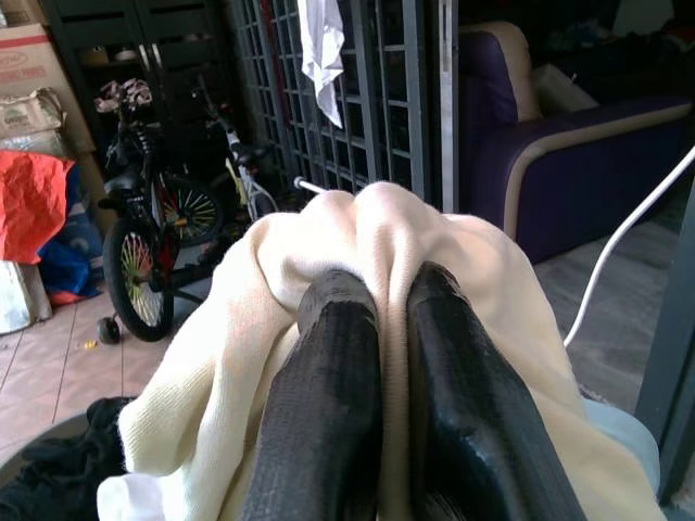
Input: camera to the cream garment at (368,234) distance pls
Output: Roughly 9.1 centimetres
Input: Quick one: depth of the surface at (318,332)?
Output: Roughly 6.7 centimetres
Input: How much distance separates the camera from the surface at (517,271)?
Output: Roughly 13.2 centimetres
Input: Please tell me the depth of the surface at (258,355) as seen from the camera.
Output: Roughly 9.6 centimetres
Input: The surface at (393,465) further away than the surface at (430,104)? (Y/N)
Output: N
